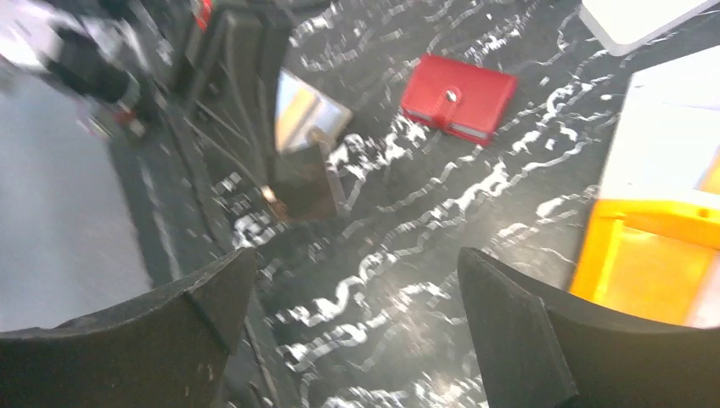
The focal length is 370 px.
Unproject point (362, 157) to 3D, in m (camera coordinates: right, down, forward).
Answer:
(0.002, -0.060, 0.443)

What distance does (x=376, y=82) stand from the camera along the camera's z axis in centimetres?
45.4

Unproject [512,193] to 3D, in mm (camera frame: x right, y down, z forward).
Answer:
(155, -15, 375)

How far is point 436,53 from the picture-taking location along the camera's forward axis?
43.3 centimetres

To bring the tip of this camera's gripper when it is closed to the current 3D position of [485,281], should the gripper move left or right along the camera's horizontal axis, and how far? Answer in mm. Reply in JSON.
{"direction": "right", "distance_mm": 47}

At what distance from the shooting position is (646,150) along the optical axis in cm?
33.6

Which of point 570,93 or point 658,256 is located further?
point 570,93

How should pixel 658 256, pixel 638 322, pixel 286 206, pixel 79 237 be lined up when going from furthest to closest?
pixel 79 237 → pixel 658 256 → pixel 286 206 → pixel 638 322

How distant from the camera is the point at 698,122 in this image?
0.324 meters

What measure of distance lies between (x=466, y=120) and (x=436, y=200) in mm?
89

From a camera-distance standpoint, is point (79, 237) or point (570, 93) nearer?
point (570, 93)

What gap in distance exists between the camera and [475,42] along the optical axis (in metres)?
0.418

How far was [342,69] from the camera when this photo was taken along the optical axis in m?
0.475

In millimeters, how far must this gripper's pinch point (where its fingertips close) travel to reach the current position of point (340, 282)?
285

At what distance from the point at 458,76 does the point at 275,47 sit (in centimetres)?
20.7

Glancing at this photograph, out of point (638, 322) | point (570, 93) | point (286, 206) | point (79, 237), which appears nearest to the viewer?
point (638, 322)

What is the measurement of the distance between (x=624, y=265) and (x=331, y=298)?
0.957 feet

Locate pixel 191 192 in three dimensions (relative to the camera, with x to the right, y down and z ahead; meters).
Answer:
(-0.246, -0.022, 0.534)

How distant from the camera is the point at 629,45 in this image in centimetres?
34.8

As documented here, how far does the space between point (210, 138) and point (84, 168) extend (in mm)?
493

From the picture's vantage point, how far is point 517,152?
14.96 inches

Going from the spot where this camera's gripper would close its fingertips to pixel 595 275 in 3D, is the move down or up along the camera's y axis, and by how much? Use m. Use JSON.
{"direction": "down", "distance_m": 0.038}

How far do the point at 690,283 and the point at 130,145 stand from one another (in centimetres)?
73.7

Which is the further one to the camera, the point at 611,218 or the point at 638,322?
the point at 611,218

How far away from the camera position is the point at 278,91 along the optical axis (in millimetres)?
282

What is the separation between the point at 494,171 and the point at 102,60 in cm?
57.1

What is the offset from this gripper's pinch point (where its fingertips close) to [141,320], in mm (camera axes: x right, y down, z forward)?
(-38, 6, -73)
